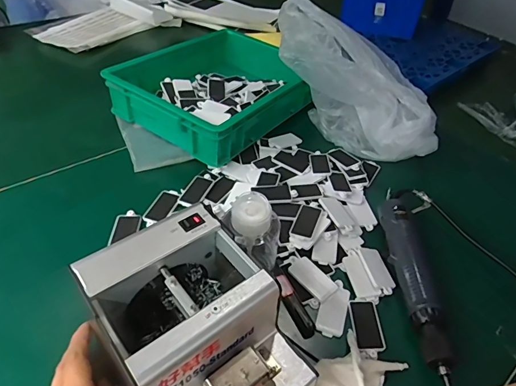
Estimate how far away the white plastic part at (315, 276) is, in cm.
49.8
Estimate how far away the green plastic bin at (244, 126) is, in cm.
75.3
